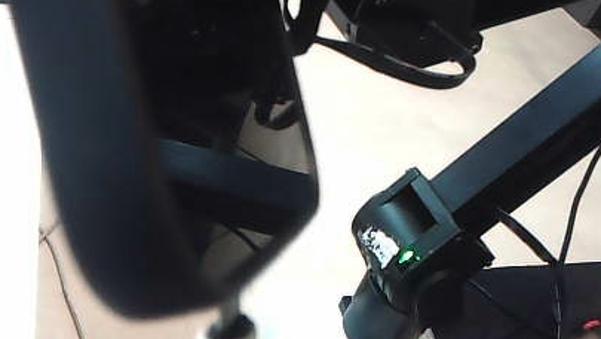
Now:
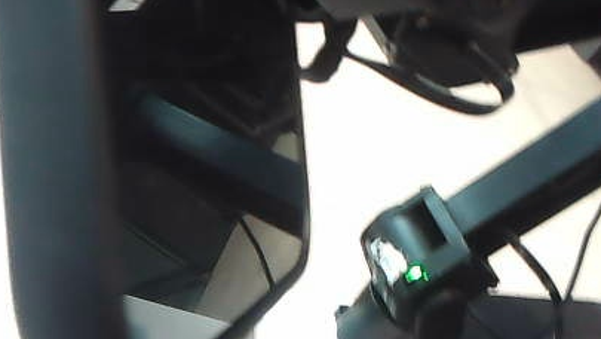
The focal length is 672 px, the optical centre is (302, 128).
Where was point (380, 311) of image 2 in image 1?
[380, 298]
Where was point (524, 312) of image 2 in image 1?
[533, 283]
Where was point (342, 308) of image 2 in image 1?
[345, 299]
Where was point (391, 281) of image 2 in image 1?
[384, 267]
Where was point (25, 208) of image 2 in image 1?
moved
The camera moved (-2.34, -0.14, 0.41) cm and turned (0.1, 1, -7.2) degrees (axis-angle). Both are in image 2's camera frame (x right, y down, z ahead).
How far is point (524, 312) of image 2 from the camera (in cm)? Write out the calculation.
Same point in image 1: (533, 283)
Lens distortion: small
Without the rotation = (533, 283) rotated by (-0.1, -1, 7.2) degrees = (499, 310)
Disparity in x = 499 - 524 = -25 px
Pixels from centre = 499 - 302 = 197 px
Depth = (focal length · move right - pixels from centre · move ahead) / disparity = (672 · (-2.34) - 197 · 0.41) / (-25) = (-1572.48 - 80.77) / (-25) = -1653.25 / (-25) = 66.1 cm
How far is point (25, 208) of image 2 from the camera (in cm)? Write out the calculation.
Same point in image 1: it moved, so can't triangulate
Depth by eye ≈ 6.2 cm
